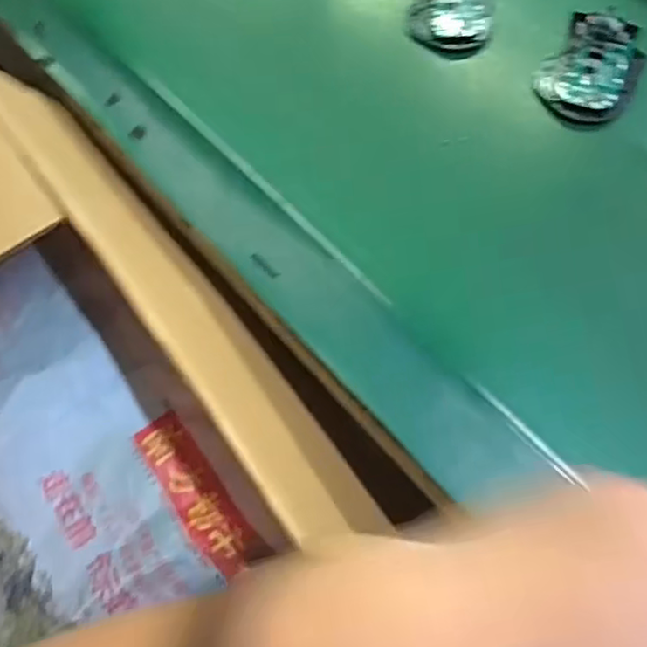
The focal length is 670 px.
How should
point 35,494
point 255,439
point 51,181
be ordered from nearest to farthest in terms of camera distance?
point 255,439, point 51,181, point 35,494

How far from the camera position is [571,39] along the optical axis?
19.93 inches

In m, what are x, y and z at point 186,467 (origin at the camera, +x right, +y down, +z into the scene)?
(-0.093, 0.098, 0.487)

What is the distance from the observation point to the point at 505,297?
52.7 centimetres

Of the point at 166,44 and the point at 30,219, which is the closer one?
the point at 30,219

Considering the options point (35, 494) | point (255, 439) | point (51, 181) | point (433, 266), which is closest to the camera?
point (255, 439)

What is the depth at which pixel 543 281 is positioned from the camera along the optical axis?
513mm

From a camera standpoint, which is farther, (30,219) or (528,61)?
(528,61)

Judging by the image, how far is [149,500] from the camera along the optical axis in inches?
18.87

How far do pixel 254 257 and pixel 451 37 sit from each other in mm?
260

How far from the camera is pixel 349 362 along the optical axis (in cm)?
39.6

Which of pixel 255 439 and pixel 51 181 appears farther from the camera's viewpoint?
pixel 51 181

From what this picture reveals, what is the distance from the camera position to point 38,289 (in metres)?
0.537

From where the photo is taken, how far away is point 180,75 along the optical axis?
54.9cm

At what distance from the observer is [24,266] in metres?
0.544

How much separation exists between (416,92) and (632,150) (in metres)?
0.176

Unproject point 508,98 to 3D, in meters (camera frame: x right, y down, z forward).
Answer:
(0.148, -0.180, 0.507)

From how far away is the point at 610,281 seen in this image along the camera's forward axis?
48.7 centimetres

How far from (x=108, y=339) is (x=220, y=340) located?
0.123 meters

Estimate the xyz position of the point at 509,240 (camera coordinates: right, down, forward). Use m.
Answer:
(0.149, -0.067, 0.519)

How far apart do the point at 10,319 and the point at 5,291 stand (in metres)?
0.025

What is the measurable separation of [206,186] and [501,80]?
0.249 meters

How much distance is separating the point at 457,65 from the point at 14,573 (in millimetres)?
487
